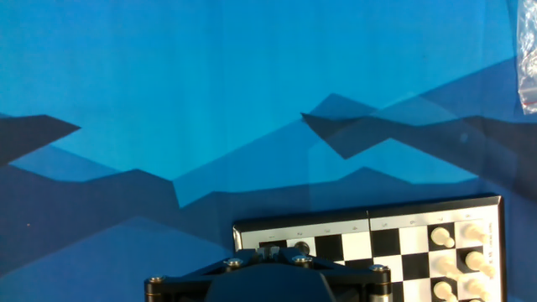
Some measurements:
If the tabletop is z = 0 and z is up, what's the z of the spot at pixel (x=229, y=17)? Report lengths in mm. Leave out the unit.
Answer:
0
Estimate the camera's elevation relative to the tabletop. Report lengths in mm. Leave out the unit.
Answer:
311
